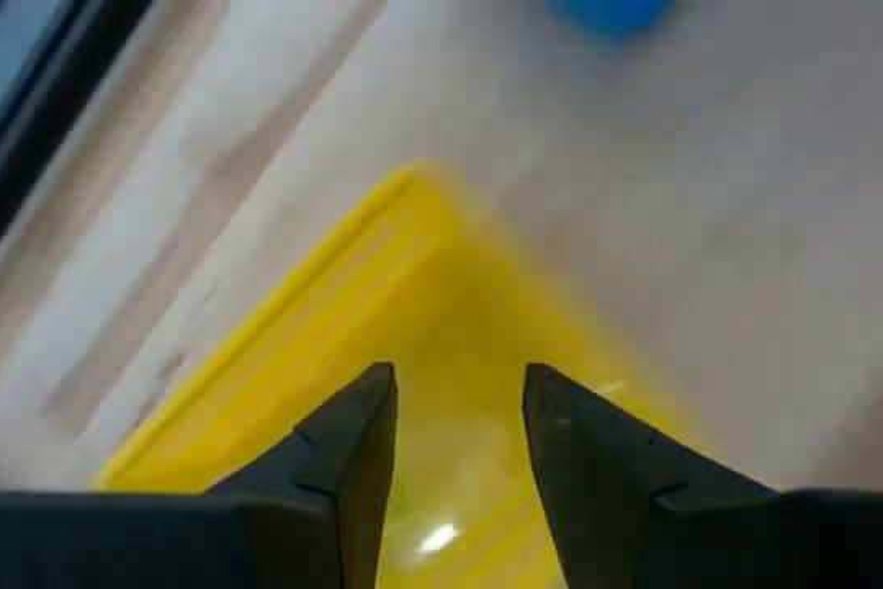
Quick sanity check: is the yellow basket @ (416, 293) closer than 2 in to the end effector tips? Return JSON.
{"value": false}
